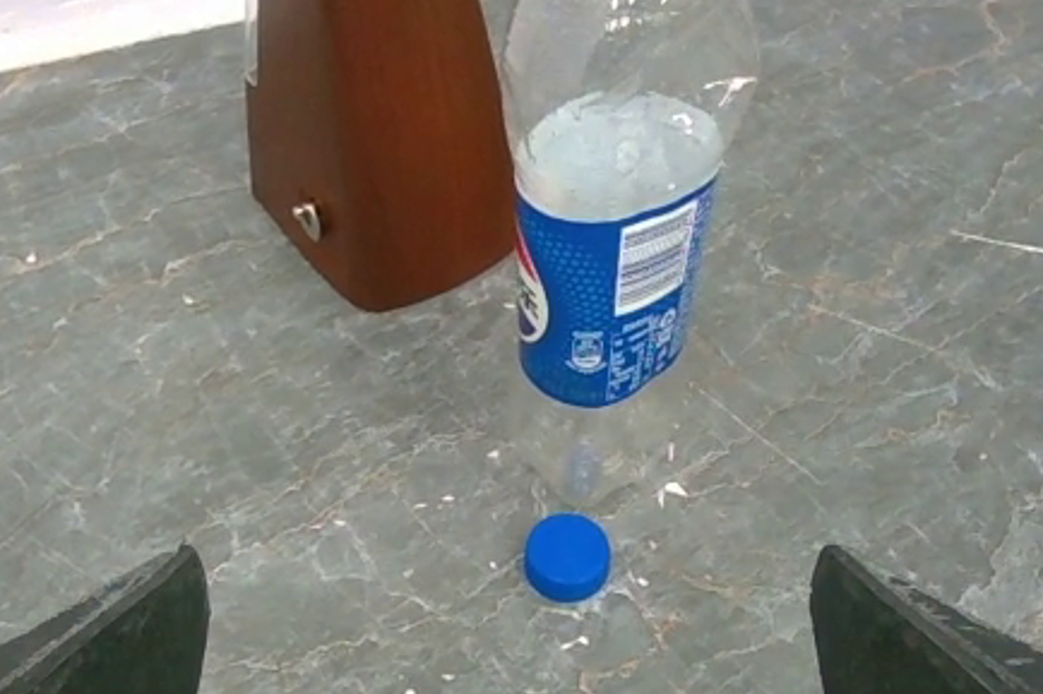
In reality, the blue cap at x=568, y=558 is 2.9 cm wide.
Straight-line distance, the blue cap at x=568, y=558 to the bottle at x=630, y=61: 17.6 cm.
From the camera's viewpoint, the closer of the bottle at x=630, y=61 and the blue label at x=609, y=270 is the bottle.
